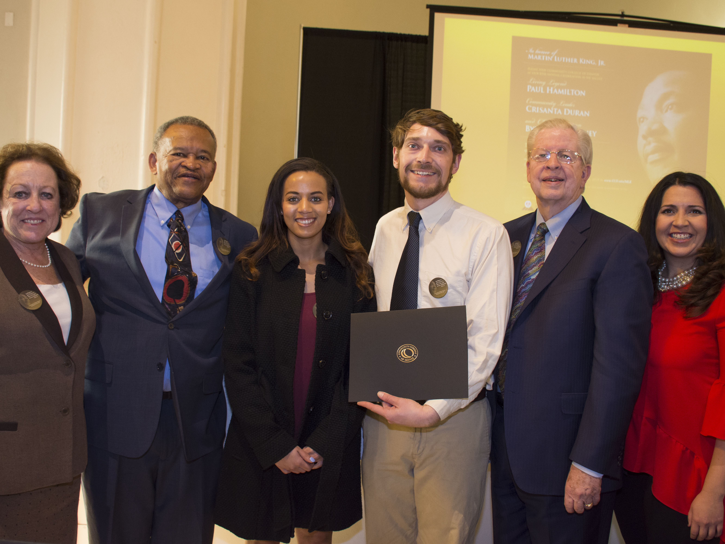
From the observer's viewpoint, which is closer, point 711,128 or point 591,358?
point 591,358

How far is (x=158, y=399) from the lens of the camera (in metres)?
2.07

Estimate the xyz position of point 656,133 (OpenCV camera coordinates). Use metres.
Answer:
(2.53, -1.19, 4.71)

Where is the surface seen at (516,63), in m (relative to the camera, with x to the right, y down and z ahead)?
(1.30, -1.75, 4.60)

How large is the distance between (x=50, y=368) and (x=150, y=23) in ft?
8.87

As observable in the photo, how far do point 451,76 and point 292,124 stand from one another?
1911 millimetres

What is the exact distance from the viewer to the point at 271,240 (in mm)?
2225

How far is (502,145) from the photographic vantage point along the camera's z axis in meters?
4.64

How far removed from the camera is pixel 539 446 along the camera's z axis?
1.97m

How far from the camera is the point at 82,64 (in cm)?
356

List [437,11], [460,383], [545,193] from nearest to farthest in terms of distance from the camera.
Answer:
[460,383] < [545,193] < [437,11]

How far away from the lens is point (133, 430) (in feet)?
6.74

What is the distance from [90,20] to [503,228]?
3.11m

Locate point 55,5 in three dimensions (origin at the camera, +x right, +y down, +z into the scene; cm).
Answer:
(-198, -172, 346)

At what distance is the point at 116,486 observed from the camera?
2.08 m

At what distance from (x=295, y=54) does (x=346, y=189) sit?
1559 mm

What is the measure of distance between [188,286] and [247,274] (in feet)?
0.89

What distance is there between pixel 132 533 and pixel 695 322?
229cm

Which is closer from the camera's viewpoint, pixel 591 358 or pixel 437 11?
pixel 591 358

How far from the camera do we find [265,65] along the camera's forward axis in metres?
5.69

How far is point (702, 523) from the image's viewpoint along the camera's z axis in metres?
1.91

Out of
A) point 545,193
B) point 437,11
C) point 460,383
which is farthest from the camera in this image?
point 437,11

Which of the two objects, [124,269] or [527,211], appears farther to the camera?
[527,211]
